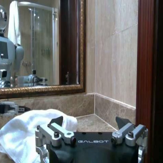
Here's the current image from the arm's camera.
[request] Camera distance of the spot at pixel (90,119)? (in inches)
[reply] Approx. 27.3 in
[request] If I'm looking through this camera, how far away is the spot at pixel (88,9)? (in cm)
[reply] Approx. 77.2 cm
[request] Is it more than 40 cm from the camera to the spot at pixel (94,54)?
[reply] Yes
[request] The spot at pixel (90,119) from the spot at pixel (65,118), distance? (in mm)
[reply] Approx. 264 mm
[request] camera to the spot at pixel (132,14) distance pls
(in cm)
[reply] Approx. 49.7 cm
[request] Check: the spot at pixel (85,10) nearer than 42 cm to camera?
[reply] No
